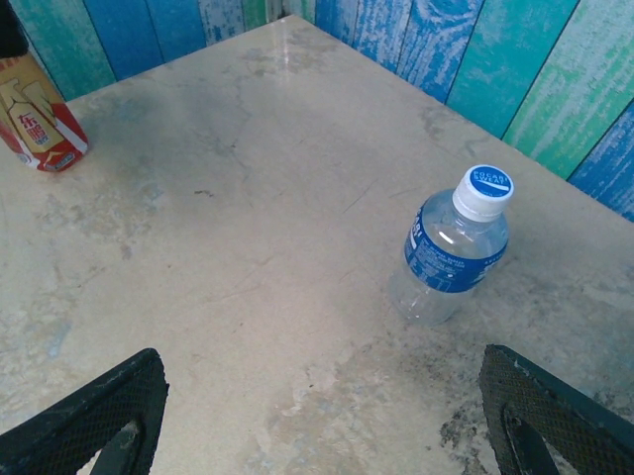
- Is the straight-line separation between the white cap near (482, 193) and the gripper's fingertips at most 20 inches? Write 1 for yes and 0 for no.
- 1
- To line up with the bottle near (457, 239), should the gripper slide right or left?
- right
